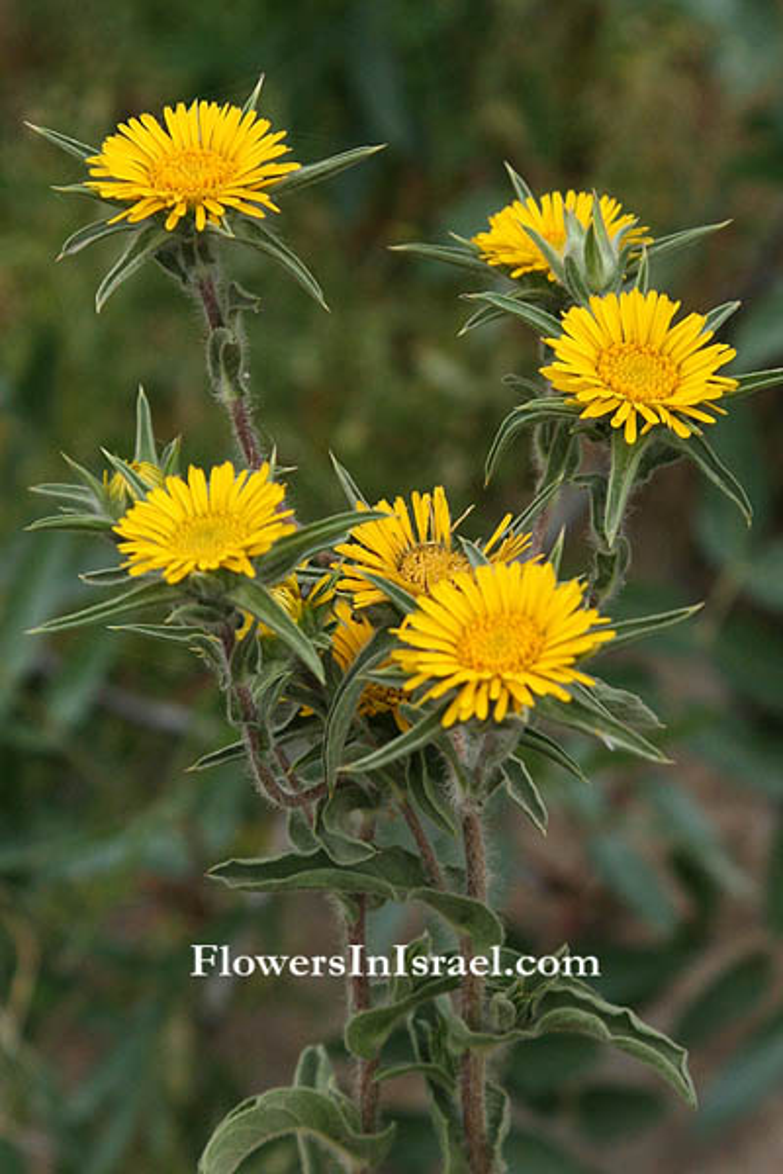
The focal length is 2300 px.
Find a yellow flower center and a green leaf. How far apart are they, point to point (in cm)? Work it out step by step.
Yellow flower center: at (502, 644), depth ≈ 35.8 cm
Green leaf: at (325, 873), depth ≈ 39.7 cm
Difference across the image ≈ 5.0 cm
Depth difference = 39.7 − 35.8 = 3.9 cm
Total distance = √(difference across the image² + depth difference²) = √(5.0² + 3.9²) = 6.3 cm
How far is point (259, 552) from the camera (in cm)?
36.5
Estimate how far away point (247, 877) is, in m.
0.400
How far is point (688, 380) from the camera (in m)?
0.391
